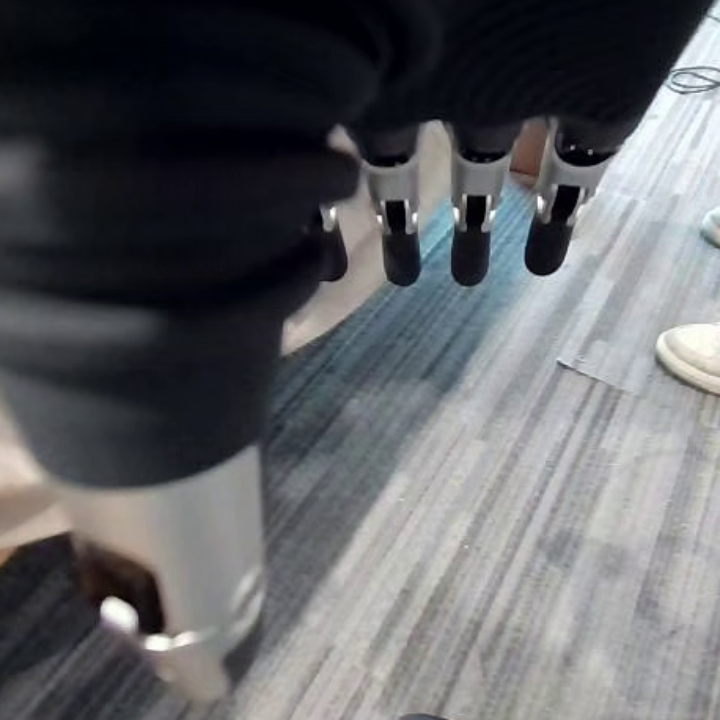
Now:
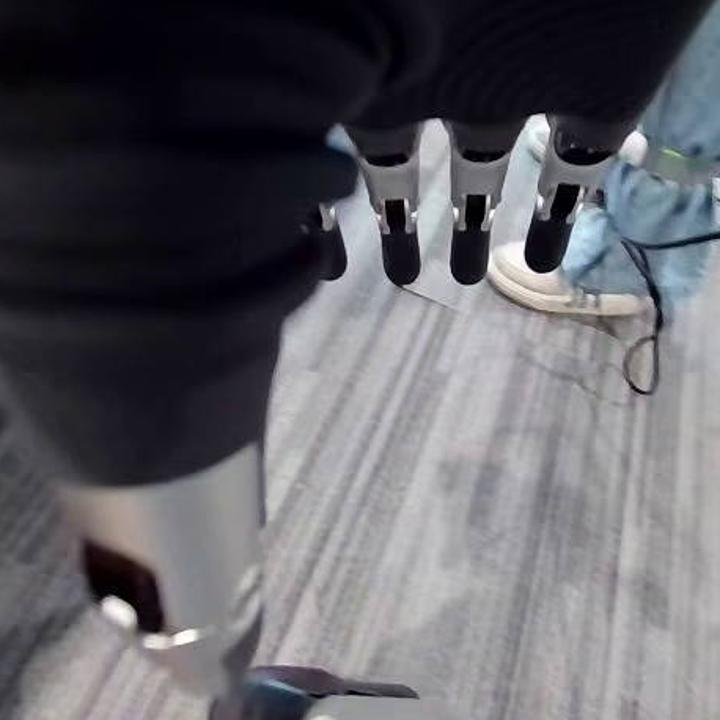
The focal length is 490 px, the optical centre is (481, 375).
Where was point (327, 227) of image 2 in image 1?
on the gripper
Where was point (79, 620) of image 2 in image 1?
out of view
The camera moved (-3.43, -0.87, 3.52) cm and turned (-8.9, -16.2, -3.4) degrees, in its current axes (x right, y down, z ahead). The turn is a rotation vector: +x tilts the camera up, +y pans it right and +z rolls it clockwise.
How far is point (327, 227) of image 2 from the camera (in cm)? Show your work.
In image 1: it moves with the camera, so can't triangulate
Estimated depth ≈ 70.5 cm
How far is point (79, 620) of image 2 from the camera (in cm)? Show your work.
In image 1: out of view, so can't triangulate
Estimated depth ≈ 59.8 cm
